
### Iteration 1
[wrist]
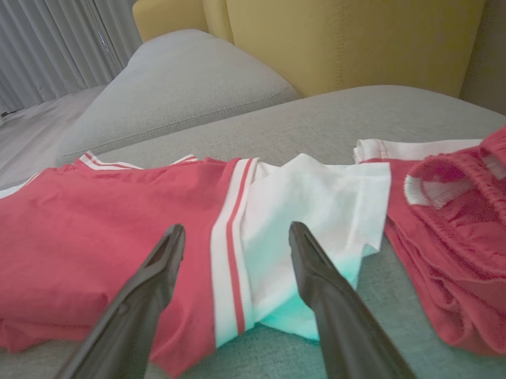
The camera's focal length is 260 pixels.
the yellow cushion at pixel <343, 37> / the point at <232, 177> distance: 42.2 centimetres
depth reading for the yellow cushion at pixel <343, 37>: 48.5 centimetres
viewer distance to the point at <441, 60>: 53.2 centimetres

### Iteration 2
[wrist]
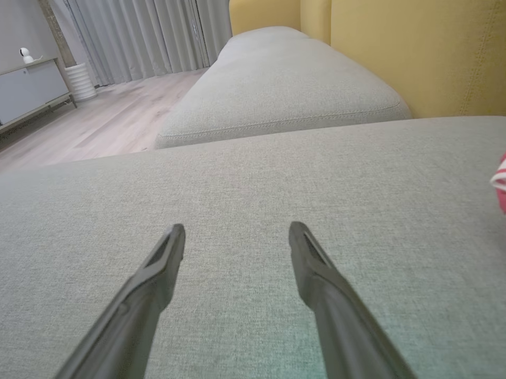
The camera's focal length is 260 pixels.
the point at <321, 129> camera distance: 39.4 centimetres
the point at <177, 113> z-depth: 62.0 centimetres
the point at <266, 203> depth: 22.5 centimetres

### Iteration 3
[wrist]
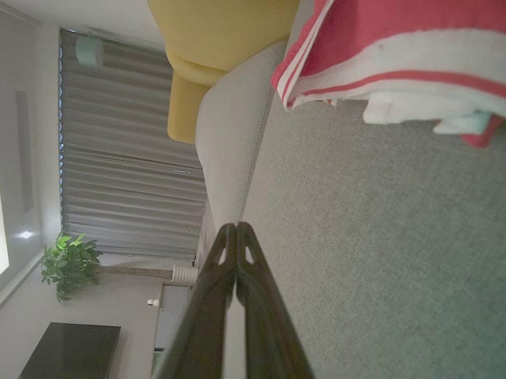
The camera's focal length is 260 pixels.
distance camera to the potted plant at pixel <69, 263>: 283.4 centimetres
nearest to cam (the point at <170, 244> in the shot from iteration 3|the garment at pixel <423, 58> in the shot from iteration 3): The garment at pixel <423, 58> in the shot from iteration 3
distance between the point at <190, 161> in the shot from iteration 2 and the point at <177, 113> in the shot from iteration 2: 34.1 centimetres
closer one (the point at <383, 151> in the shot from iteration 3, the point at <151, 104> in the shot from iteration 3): The point at <383, 151> in the shot from iteration 3
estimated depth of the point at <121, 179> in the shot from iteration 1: 21.7 centimetres
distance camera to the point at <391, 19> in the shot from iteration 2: 68.3 centimetres
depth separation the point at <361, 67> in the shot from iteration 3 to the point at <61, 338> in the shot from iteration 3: 213.8 centimetres
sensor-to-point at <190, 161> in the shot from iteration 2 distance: 32.6 centimetres
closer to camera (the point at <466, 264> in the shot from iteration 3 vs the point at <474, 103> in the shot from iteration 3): The point at <474, 103> in the shot from iteration 3
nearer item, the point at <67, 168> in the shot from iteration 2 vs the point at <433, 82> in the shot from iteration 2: The point at <67, 168> in the shot from iteration 2
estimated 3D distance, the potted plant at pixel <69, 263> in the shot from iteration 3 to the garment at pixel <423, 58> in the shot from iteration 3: 364.0 centimetres
